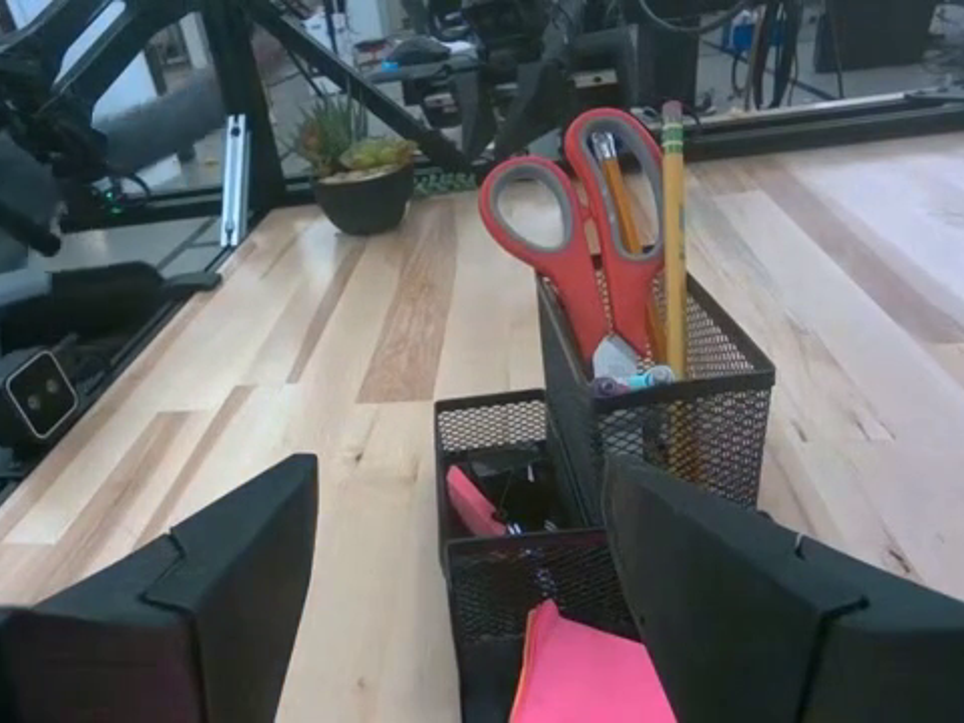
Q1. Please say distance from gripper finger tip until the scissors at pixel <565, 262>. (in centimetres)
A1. 17.0 cm

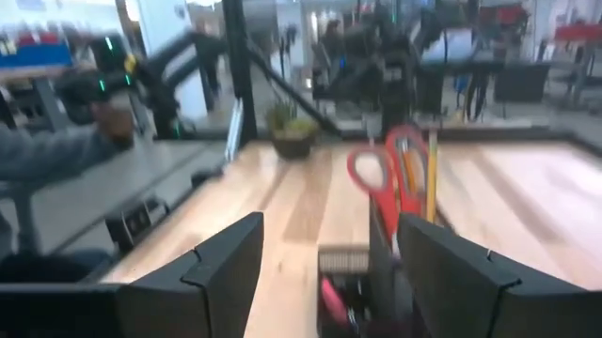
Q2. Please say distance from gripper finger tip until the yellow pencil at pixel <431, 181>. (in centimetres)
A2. 18.2 cm

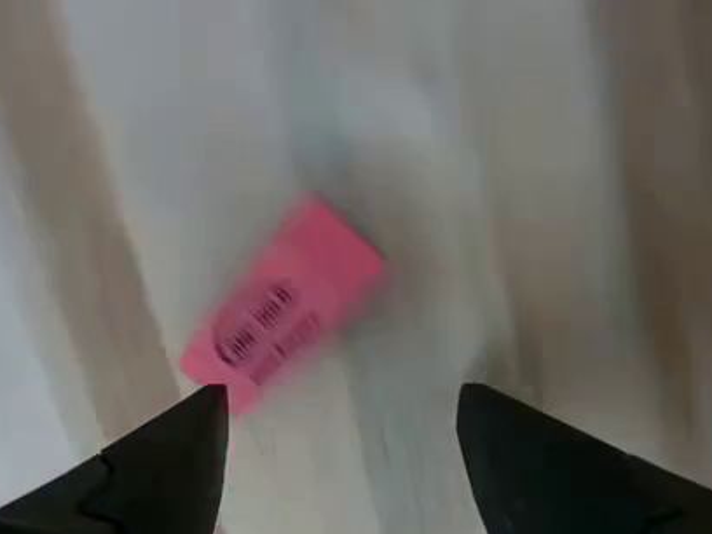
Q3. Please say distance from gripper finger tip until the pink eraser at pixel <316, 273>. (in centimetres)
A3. 2.8 cm

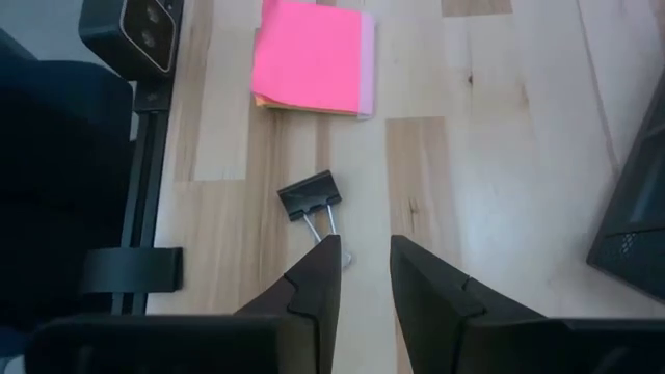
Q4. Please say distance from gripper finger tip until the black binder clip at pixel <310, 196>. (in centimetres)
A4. 9.0 cm

